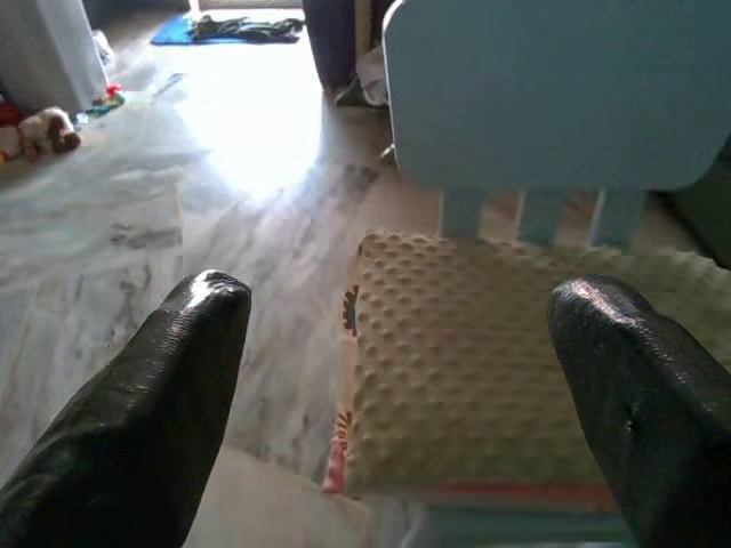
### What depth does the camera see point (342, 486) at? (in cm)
38.9cm

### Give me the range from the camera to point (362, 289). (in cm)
48.9cm

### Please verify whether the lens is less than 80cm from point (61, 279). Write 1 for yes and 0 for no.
0

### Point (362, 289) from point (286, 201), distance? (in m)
0.852m

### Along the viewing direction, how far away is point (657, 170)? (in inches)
20.0in

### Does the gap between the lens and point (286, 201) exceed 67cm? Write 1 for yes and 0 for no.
1

